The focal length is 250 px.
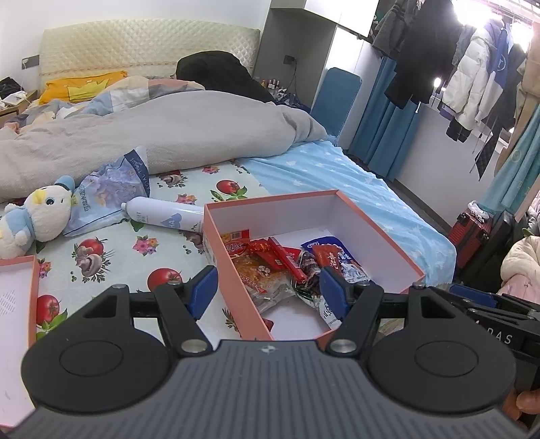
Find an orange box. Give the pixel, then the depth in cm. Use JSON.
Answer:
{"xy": [378, 233], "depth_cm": 52.0}

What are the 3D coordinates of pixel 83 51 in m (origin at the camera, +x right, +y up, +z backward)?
(-1.341, 1.156, -1.158)

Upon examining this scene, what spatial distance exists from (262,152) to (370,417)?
905 millimetres

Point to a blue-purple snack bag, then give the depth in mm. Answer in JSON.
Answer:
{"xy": [108, 189], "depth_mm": 507}

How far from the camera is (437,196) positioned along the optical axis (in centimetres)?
204.5

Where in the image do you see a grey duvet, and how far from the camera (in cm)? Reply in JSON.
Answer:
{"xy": [152, 135], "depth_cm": 70.5}

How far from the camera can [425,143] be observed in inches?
80.44

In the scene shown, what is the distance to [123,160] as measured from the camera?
53.8 centimetres

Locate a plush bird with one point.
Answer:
[37,213]

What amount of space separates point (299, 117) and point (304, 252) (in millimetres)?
714

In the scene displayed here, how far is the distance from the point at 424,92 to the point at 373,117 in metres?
1.088

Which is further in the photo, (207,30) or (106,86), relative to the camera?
(207,30)

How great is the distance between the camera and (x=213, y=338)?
37.2cm

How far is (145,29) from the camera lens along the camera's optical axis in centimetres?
132.7

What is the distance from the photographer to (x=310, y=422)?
35mm

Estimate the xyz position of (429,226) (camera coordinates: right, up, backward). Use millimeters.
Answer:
(604, -53, -820)

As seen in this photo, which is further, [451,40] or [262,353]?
[451,40]

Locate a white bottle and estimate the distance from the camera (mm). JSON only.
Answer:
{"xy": [162, 216], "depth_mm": 519}

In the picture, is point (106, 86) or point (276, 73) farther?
point (276, 73)

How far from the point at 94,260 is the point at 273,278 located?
14.58 inches

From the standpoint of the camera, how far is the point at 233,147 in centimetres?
81.8

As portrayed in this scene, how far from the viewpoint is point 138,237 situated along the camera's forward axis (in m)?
0.506
